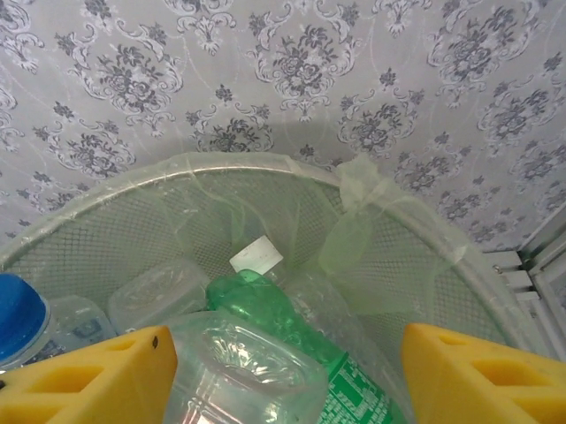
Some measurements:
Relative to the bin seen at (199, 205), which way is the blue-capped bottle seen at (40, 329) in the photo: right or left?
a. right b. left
b
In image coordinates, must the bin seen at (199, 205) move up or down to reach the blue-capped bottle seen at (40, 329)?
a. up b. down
b
